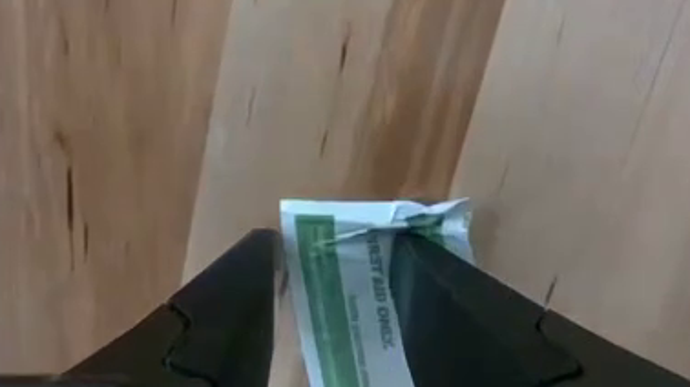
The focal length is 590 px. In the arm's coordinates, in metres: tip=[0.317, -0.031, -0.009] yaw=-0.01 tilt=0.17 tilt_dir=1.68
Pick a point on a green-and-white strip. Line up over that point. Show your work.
Green-and-white strip: at (362, 334)
Spot straight below the gripper: (337, 268)
Offset right in the picture ≈ 0.004 m
Offset up in the picture ≈ -0.008 m
Picture right, in the arm's axes = (cos(yaw), sin(yaw)) = (cos(-0.01), sin(-0.01)) = (1.000, -0.010)
Picture up, in the arm's axes = (-sin(yaw), cos(yaw)) = (0.010, 1.000)
Move = offset right × picture right + offset up × picture up = 0.004 × (1.000, -0.010) + (-0.008) × (0.010, 1.000) = (0.004, -0.008) m
New position = tip + move = (0.317, -0.031) + (0.004, -0.008) = (0.321, -0.039) m
Length of the move = √(0.004² + (-0.008)²) = 0.009 m
Lined up before the move (within 0.02 m)? 0.009 < 0.02, so yes
